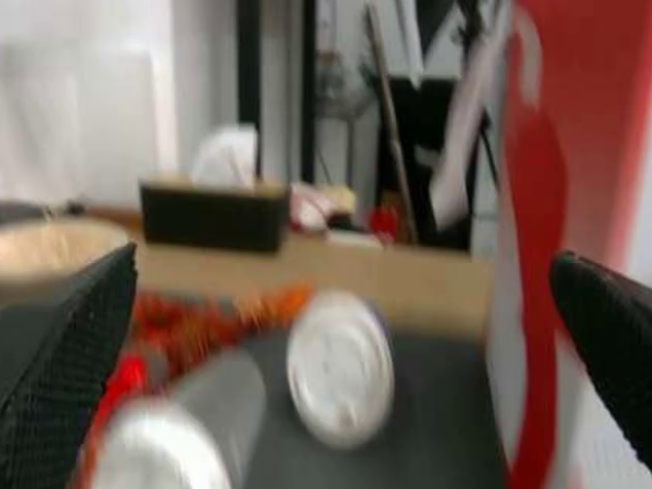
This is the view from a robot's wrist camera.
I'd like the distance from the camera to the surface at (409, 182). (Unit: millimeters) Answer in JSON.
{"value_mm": 2817}
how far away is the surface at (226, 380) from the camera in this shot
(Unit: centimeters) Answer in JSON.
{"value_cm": 38.9}
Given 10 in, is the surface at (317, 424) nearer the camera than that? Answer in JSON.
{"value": false}
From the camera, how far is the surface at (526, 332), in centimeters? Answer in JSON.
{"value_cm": 32.8}
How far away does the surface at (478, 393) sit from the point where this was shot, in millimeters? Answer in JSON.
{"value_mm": 503}
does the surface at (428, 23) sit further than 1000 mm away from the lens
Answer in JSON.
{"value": true}
